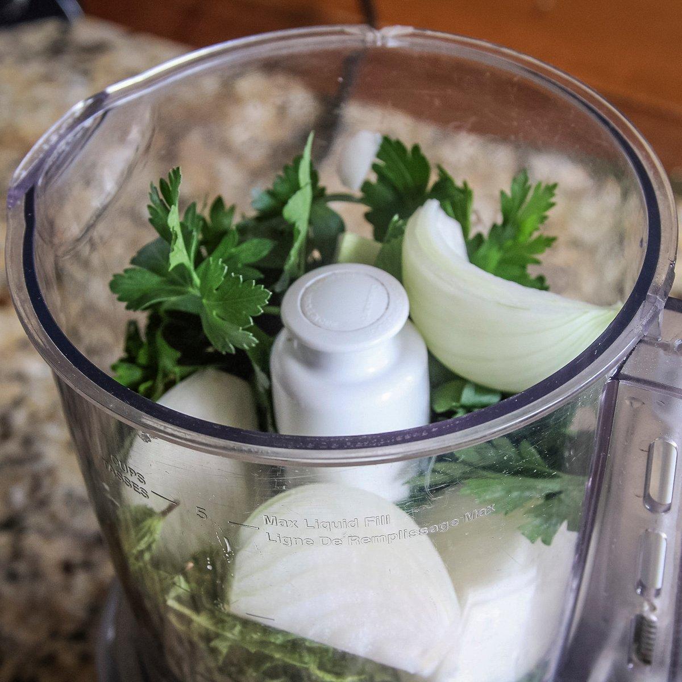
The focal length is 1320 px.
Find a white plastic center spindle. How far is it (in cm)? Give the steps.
Pixel: (350, 367)
Edges: (337, 265), (366, 488)
Span in pixels = sqrt((366 - 337)^2 + (488 - 265)^2) = 225 px
Actual span: about 5.8 cm
Depth = focal length * actual span / span in pixels = 1320 * 5.8 / 225 = 34.0 cm
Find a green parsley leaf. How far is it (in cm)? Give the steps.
Pixel: (191, 279)
Edges: (154, 394), (177, 169)
Span in pixels = sqrt((177 - 154)^2 + (394 - 169)^2) = 226 px
Actual span: about 6.1 cm
Depth = focal length * actual span / span in pixels = 1320 * 6.1 / 226 = 35.6 cm
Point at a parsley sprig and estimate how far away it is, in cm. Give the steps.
Pixel: (457, 203)
Edges: (365, 181), (550, 245)
Span in pixels = sqrt((550 - 365)^2 + (245 - 181)^2) = 196 px
Actual span: about 5.9 cm
Depth = focal length * actual span / span in pixels = 1320 * 5.9 / 196 = 39.7 cm
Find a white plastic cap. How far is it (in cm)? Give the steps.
Pixel: (344, 308)
Edges: (282, 312), (408, 303)
Span in pixels = sqrt((408 - 282)^2 + (312 - 303)^2) = 126 px
Actual span: about 3.2 cm
Depth = focal length * actual span / span in pixels = 1320 * 3.2 / 126 = 33.5 cm
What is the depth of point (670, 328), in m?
0.326
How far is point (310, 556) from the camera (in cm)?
31.8
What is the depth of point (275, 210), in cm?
40.1
